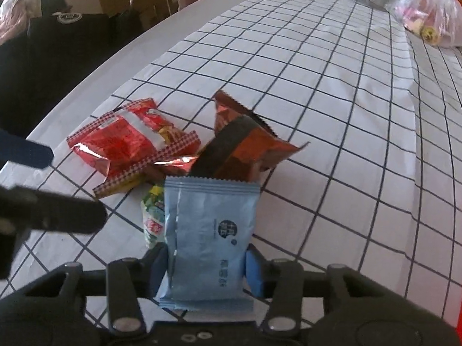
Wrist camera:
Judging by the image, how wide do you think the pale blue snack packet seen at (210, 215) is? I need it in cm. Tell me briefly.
The true width of the pale blue snack packet seen at (210, 215) is 4.2cm.

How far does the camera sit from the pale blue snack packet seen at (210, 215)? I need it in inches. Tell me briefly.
The distance from the camera to the pale blue snack packet seen at (210, 215) is 5.4in.

